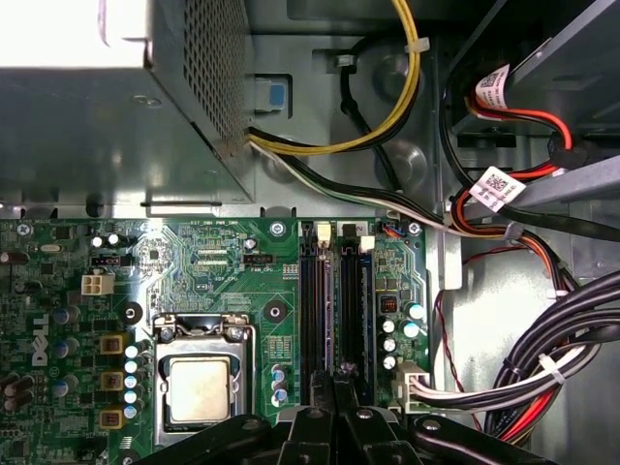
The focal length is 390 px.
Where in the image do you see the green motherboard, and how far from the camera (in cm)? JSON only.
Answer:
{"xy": [194, 263], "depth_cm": 20.4}

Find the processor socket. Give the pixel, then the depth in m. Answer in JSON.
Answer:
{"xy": [198, 387], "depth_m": 0.194}

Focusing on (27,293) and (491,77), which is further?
(27,293)

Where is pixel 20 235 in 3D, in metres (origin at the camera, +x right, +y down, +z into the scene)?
(-0.153, -0.001, 0.201)

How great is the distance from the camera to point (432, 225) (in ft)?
0.647

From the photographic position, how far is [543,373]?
150mm

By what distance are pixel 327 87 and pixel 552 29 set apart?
0.118m

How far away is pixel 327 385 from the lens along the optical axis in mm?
128

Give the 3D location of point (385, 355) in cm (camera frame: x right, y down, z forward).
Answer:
(3.9, 5.9, 19.4)

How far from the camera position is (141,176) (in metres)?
0.149

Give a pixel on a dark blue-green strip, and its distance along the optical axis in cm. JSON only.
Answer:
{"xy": [367, 312], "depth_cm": 19.0}

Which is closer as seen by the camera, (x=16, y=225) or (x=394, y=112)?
(x=394, y=112)

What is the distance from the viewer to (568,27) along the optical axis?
0.123 m

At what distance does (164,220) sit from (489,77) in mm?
168

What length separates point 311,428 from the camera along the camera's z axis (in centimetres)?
9.2

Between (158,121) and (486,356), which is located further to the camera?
(486,356)

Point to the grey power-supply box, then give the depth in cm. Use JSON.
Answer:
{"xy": [97, 96], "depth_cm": 7.5}

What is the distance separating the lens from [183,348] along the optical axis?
0.195m

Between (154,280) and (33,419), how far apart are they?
0.094 metres

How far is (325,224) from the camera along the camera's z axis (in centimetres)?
20.2

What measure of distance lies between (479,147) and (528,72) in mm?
76
